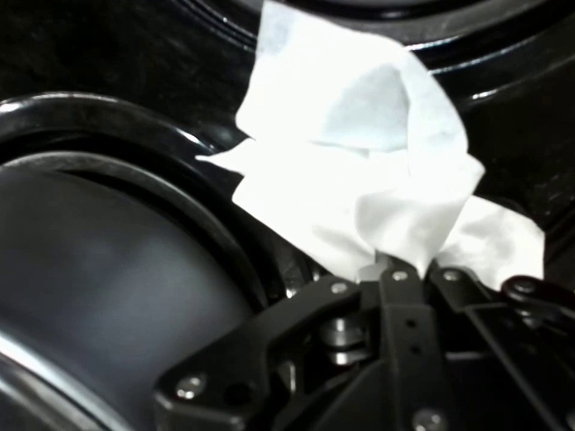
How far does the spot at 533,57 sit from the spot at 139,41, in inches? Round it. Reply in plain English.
The segment joining the spot at 139,41 and the spot at 533,57 has a length of 5 in.
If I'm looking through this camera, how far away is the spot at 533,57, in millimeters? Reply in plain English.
The estimated depth of the spot at 533,57 from the camera is 137 mm.
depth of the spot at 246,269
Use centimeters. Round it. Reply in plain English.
The spot at 246,269 appears at a camera distance of 18 cm.
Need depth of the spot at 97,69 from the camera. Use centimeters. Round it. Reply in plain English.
The camera sees the spot at 97,69 at a depth of 17 cm.
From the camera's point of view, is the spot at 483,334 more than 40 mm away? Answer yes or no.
yes
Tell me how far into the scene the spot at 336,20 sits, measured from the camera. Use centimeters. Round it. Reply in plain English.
Along the camera's viewing axis, the spot at 336,20 is 14 cm out.
